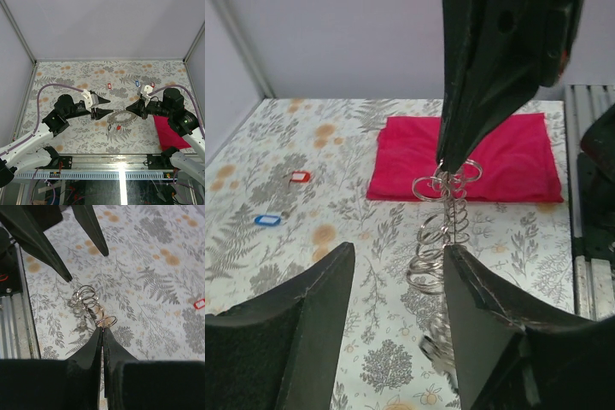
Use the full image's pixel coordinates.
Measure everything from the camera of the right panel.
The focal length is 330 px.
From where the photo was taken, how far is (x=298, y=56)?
0.788m

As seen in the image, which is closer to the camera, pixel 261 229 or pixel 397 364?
pixel 397 364

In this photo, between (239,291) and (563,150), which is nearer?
(239,291)

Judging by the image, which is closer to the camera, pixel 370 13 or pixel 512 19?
pixel 512 19

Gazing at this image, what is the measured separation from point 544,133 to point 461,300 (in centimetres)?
55.7

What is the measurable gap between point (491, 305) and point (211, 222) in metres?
0.632

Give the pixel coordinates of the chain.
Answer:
[440,235]

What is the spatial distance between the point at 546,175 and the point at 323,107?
1.707 ft

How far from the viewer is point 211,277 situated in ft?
1.674

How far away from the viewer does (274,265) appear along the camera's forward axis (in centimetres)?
50.9

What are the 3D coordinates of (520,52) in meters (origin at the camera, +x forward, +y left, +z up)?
(0.188, -0.062, 0.086)

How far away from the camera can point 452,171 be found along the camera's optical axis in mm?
193

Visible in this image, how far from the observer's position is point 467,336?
0.329 ft

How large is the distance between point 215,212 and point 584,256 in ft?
2.024

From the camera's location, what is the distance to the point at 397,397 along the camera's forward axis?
0.368 meters

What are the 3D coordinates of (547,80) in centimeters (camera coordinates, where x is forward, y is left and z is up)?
(20.1, -8.3, 7.5)

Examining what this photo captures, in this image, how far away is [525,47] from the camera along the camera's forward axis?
0.184 metres

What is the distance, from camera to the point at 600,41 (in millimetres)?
620
